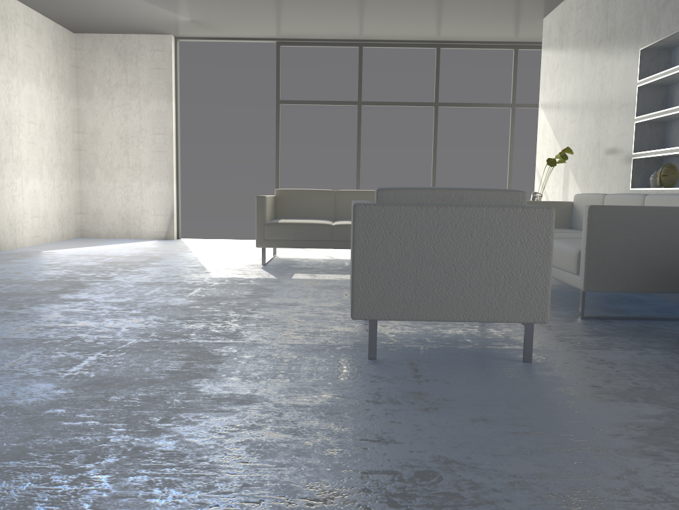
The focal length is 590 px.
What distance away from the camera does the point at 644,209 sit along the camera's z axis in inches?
116

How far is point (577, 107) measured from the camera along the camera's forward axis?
5271 mm

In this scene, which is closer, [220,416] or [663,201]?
[220,416]

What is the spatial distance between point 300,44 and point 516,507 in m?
6.90

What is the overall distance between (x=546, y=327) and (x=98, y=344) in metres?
2.03

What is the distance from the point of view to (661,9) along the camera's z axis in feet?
12.7

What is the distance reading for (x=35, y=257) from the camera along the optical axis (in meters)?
5.27

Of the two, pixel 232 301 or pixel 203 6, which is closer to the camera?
pixel 232 301

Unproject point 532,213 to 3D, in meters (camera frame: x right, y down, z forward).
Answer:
(0.71, -0.15, 2.17)

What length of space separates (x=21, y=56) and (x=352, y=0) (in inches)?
135

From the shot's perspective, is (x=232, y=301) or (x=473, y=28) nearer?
(x=232, y=301)

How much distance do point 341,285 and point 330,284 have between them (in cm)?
8

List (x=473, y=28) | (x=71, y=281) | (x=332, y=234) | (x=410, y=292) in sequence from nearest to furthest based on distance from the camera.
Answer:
(x=410, y=292), (x=71, y=281), (x=332, y=234), (x=473, y=28)

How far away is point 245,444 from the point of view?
1.48 meters

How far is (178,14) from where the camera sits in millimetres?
6337

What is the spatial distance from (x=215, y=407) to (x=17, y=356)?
38.1 inches

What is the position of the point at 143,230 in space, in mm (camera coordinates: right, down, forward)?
(-2469, -305, 7410)

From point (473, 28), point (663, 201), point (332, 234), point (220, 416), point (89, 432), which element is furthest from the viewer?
point (473, 28)

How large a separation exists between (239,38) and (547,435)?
6.74m

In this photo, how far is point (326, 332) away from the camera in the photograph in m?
2.67

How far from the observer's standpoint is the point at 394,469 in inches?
53.5

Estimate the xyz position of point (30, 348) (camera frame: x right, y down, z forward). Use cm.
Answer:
(-121, 37, 231)

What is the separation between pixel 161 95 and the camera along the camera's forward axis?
7231 mm
